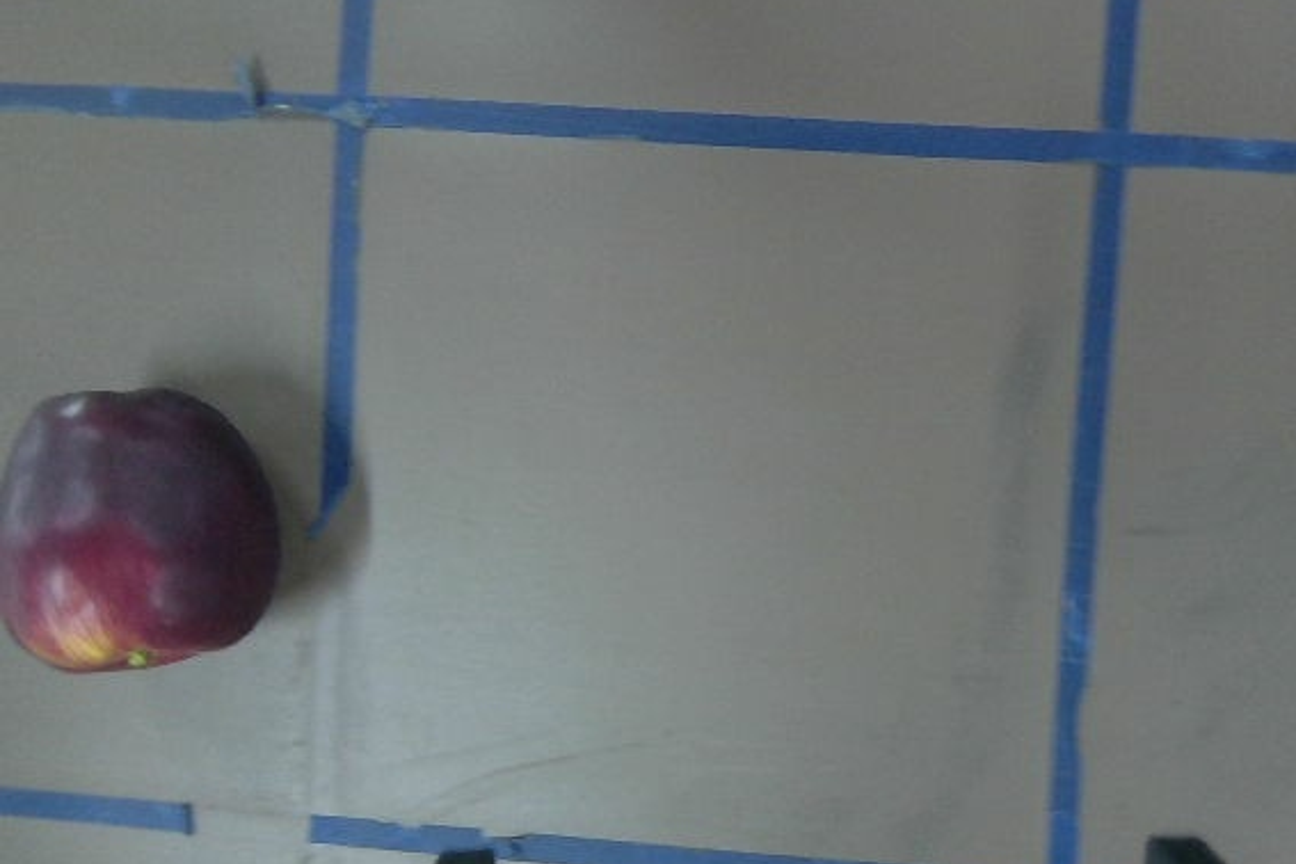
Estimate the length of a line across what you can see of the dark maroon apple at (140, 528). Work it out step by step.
Physical span: about 8.0 cm
Opposite edges: (140, 392), (140, 666)
Apparent span = 666 - 392 = 274 px
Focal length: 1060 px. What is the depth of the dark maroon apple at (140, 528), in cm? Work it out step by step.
Depth = focal length * physical span / apparent span = 1060 * 8.0 / 274 = 30.9 cm
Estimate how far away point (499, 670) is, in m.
0.351
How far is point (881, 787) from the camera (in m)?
0.346
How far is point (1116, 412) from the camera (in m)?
0.334
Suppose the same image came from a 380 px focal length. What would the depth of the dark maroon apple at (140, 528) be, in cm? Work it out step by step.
Depth = focal length * physical span / apparent span = 380 * 8.0 / 274 = 11.1 cm
